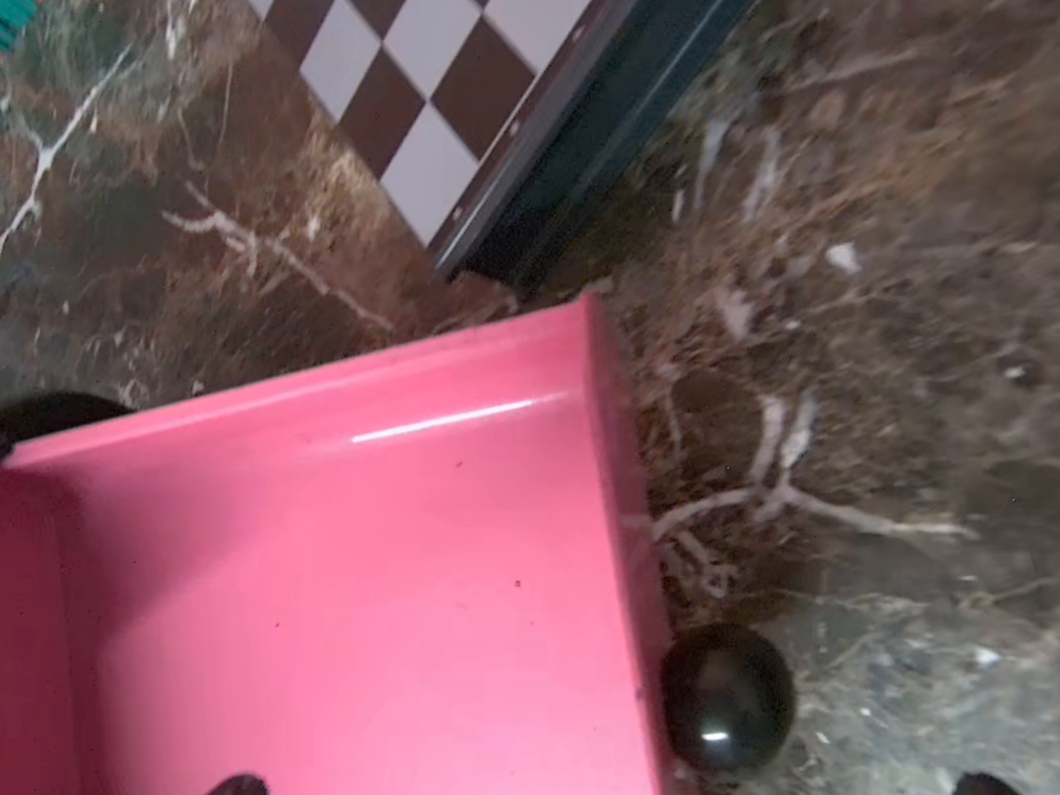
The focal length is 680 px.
Do you know how wide the small black round knob located at (729, 679) is? Report lengths in meters.

0.027 m

Distance of the small black round knob located at (729, 679) from the lens? Report lengths in meters.

0.140 m

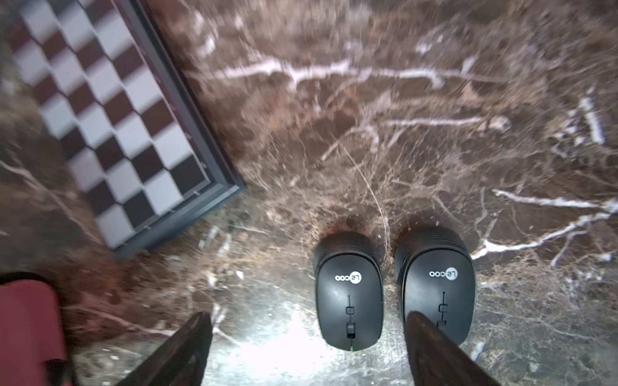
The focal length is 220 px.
Do you know how wide the black mouse located at (348, 279) is? Report lengths in meters.

0.055 m

Distance of the black mouse located at (348, 279) from the lens? Report lengths in meters.

0.179 m

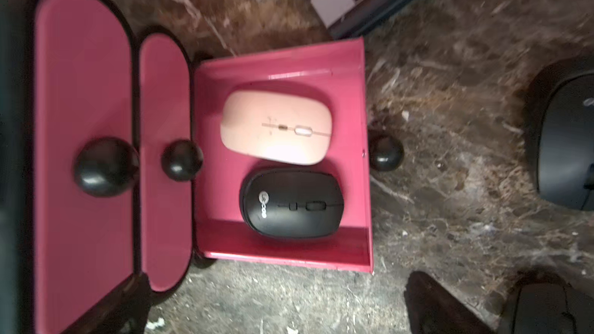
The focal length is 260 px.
Distance of the black mouse located at (290, 201) from the lens? Report lengths in meters.

0.225 m

